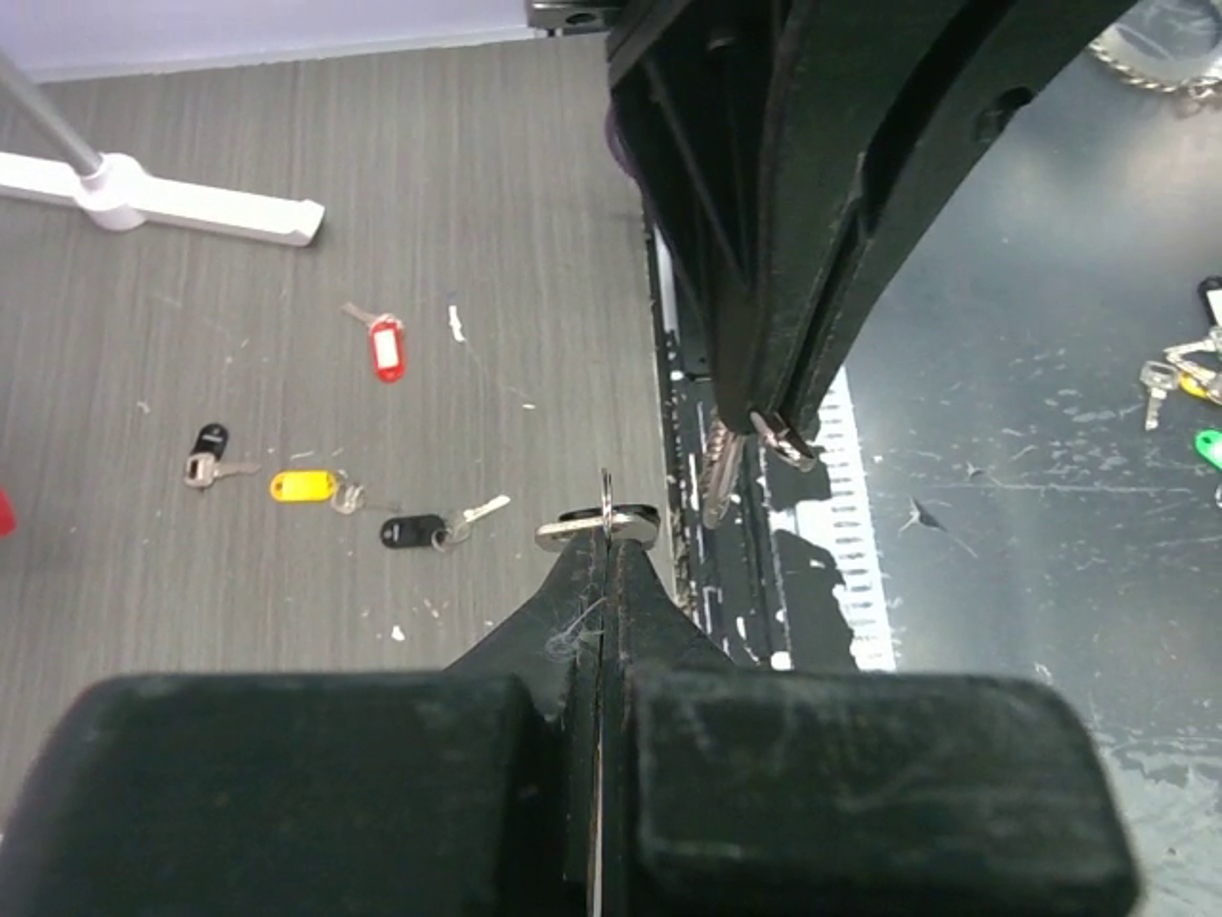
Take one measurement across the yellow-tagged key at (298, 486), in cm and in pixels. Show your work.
True span ≈ 5.1 cm
Edges: (270, 486), (337, 486)
Span in pixels = 337 - 270 = 67 px
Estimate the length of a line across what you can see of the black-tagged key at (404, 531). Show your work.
True span ≈ 4.7 cm
Edges: (380, 533), (445, 530)
Span in pixels = √((445 - 380)² + (533 - 530)²) = 65 px
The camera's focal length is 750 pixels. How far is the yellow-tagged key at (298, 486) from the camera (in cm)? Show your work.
Distance from the camera = focal length · true span / span in pixels = 750 · 5.1 / 67 = 57.1 cm
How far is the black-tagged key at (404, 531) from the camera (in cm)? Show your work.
Distance from the camera = focal length · true span / span in pixels = 750 · 4.7 / 65 = 54.2 cm
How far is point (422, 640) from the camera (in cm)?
50.5
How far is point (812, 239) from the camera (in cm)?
12.3
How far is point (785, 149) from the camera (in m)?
0.106
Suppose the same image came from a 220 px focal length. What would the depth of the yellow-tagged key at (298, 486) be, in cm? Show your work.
Distance from the camera = focal length · true span / span in pixels = 220 · 5.1 / 67 = 16.7 cm
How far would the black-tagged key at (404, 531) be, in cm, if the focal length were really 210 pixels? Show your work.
Distance from the camera = focal length · true span / span in pixels = 210 · 4.7 / 65 = 15.2 cm
